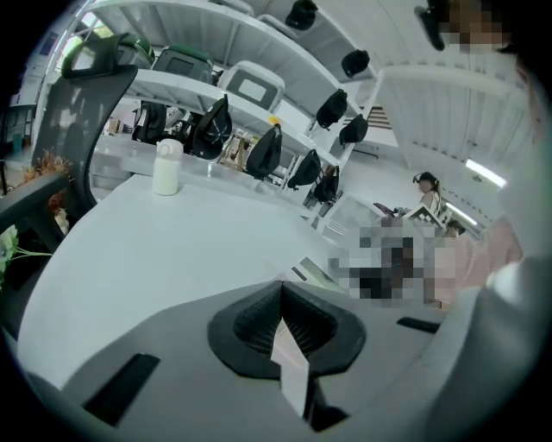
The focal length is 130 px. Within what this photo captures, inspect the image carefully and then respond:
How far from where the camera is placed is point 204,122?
38.9cm

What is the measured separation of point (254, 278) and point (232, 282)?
0.04 meters

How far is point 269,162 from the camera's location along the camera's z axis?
576 mm

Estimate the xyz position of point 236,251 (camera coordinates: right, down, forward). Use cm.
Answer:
(-7.8, 6.1, 23.5)

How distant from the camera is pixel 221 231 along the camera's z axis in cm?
26.5

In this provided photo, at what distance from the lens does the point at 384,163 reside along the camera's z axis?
3158 mm

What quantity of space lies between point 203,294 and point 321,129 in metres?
1.52

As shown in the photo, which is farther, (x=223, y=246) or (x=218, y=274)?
(x=223, y=246)

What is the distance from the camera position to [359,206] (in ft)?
3.15

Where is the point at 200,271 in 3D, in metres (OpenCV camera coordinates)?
(-0.111, 0.075, 0.163)

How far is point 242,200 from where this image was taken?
0.48 m

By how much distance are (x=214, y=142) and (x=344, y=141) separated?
0.78 m

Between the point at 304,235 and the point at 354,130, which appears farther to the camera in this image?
the point at 354,130

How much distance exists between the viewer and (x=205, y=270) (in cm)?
16.9

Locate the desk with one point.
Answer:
[146,250]

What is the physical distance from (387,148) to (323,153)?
3.71m

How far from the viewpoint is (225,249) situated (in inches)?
8.95

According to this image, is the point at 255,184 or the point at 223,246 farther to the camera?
the point at 255,184

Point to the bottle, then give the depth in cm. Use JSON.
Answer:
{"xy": [166, 167], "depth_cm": 23.9}
